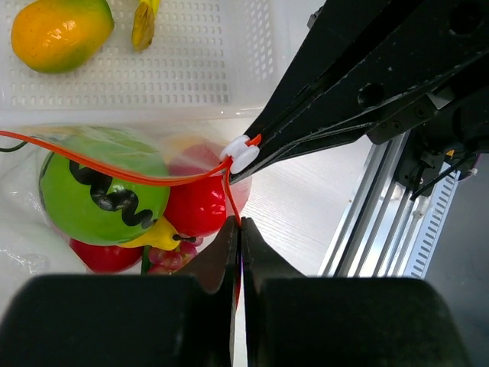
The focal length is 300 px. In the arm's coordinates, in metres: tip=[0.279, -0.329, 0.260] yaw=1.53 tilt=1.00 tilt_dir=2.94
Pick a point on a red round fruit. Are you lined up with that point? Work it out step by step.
Red round fruit: at (199, 206)
Spot straight below the gripper: (213, 223)
Gap right in the picture ≈ -0.012 m
Gap up in the picture ≈ 0.014 m
Picture right, in the arm's axes = (cos(yaw), sin(yaw)) = (cos(1.53), sin(1.53)) = (0.041, 0.999)
Picture up, in the arm's axes = (-sin(yaw), cos(yaw)) = (-0.999, 0.041)
Move = gap right · picture right + gap up · picture up = -0.012 · (0.041, 0.999) + 0.014 · (-0.999, 0.041) = (-0.014, -0.011) m
New position = tip + move = (0.279, -0.329) + (-0.014, -0.011) = (0.265, -0.340) m
Distance to move = √((-0.014)² + (-0.011)²) = 0.018 m
Lined up (within 0.02 m)? 0.018 < 0.02, so yes
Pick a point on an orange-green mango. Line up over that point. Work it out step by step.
Orange-green mango: at (61, 34)
Spot straight below the gripper: (213, 223)
Gap right in the picture ≈ -0.148 m
Gap up in the picture ≈ 0.187 m
Picture right, in the arm's axes = (cos(yaw), sin(yaw)) = (cos(1.53), sin(1.53)) = (0.041, 0.999)
Picture up, in the arm's axes = (-sin(yaw), cos(yaw)) = (-0.999, 0.041)
Move = gap right · picture right + gap up · picture up = -0.148 · (0.041, 0.999) + 0.187 · (-0.999, 0.041) = (-0.193, -0.140) m
New position = tip + move = (0.279, -0.329) + (-0.193, -0.140) = (0.086, -0.469) m
Distance to move = √((-0.193)² + (-0.140)²) = 0.238 m
Lined up to begin with (within 0.02 m)? 0.238 ≥ 0.02, so no
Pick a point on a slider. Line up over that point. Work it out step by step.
Slider: at (243, 153)
Spot straight below the gripper: (213, 223)
Gap right in the picture ≈ -0.005 m, after correcting for the viewing angle (in raw pixels, the point is right of the landing spot)
Gap up in the picture ≈ 0.031 m
Picture right, in the arm's axes = (cos(yaw), sin(yaw)) = (cos(1.53), sin(1.53)) = (0.041, 0.999)
Picture up, in the arm's axes = (-sin(yaw), cos(yaw)) = (-0.999, 0.041)
Move = gap right · picture right + gap up · picture up = -0.005 · (0.041, 0.999) + 0.031 · (-0.999, 0.041) = (-0.031, -0.004) m
New position = tip + move = (0.279, -0.329) + (-0.031, -0.004) = (0.248, -0.333) m
Distance to move = √((-0.031)² + (-0.004)²) = 0.031 m
Lined up to begin with (within 0.02 m)? 0.031 ≥ 0.02, so no
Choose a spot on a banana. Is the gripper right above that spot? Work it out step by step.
Banana: at (144, 19)
Spot straight below the gripper: (213, 223)
Gap right in the picture ≈ -0.070 m
Gap up in the picture ≈ 0.220 m
Picture right, in the arm's axes = (cos(yaw), sin(yaw)) = (cos(1.53), sin(1.53)) = (0.041, 0.999)
Picture up, in the arm's axes = (-sin(yaw), cos(yaw)) = (-0.999, 0.041)
Move = gap right · picture right + gap up · picture up = -0.070 · (0.041, 0.999) + 0.220 · (-0.999, 0.041) = (-0.223, -0.061) m
New position = tip + move = (0.279, -0.329) + (-0.223, -0.061) = (0.056, -0.390) m
Distance to move = √((-0.223)² + (-0.061)²) = 0.231 m
Lined up (within 0.02 m)? 0.231 ≥ 0.02, so no
